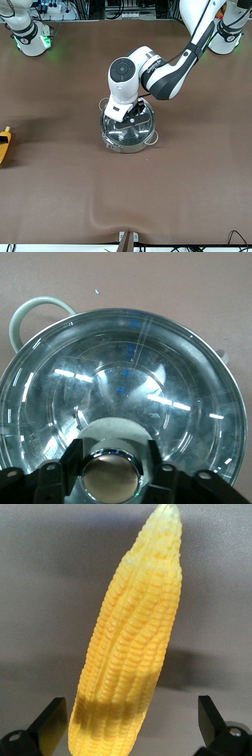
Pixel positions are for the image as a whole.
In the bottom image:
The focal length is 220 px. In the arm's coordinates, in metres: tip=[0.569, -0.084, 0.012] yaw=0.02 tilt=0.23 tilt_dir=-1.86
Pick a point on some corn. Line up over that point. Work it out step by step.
Corn: at (132, 646)
Going straight down, the gripper lands at: (133, 699)
Error right in the picture ~ 0.006 m
Error up in the picture ~ 0.059 m
Picture right, in the arm's axes = (cos(yaw), sin(yaw)) = (cos(0.02), sin(0.02)) = (1.000, 0.020)
Picture up, in the arm's axes = (-sin(yaw), cos(yaw)) = (-0.020, 1.000)
Move = error right * picture right + error up * picture up = 0.006 * (1.000, 0.020) + 0.059 * (-0.020, 1.000) = (0.005, 0.059) m
New position = tip + move = (0.569, -0.084) + (0.005, 0.059) = (0.574, -0.025) m
Distance to move = sqrt(0.005**2 + 0.059**2) = 0.059 m
Lined up before the move (within 0.02 m)? 0.059 >= 0.02, so no
